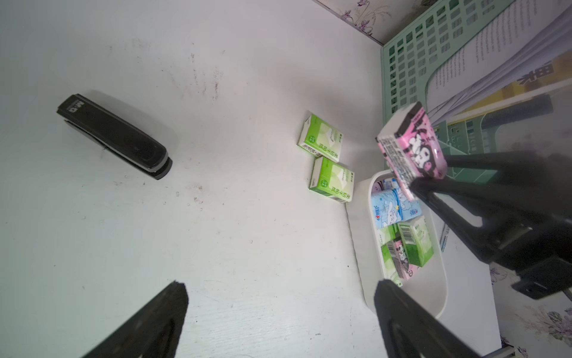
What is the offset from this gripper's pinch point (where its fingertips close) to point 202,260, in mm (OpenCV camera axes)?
(-101, 49, 158)

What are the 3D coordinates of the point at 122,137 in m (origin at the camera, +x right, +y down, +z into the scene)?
(-0.162, -0.037, 0.203)

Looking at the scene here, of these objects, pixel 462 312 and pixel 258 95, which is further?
pixel 462 312

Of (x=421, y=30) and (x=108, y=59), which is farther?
(x=421, y=30)

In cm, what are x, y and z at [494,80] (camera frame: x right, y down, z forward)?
(30.1, -12.7, 28.3)

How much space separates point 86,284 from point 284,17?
47.4 cm

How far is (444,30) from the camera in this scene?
384 mm

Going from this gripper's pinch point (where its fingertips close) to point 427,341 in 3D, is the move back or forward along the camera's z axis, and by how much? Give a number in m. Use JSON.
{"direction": "back", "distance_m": 0.031}

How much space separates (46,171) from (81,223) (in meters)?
0.06

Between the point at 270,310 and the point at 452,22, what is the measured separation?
56.3cm

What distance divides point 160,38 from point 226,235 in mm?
266

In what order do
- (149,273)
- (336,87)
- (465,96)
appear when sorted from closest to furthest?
(149,273) < (465,96) < (336,87)

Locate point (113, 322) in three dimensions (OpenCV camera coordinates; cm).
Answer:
(-17.5, 14.2, 20.8)

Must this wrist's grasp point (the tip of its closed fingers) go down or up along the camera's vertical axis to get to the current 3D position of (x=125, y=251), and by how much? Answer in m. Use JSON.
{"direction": "down", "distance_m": 0.027}

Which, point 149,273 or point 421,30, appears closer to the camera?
point 149,273

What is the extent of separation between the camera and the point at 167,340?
0.267 feet

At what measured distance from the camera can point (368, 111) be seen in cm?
45.3

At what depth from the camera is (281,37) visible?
371 millimetres

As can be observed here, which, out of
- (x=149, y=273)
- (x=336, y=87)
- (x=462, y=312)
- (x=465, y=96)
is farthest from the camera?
(x=462, y=312)

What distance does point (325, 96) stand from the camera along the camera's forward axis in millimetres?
398

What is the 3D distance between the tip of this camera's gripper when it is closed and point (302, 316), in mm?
254

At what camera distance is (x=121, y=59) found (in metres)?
0.25

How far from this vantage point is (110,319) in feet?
0.68

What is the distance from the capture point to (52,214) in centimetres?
20.0

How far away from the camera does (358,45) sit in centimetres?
47.5

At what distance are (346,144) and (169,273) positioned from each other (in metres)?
0.35

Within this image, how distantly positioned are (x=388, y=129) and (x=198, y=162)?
22.6cm
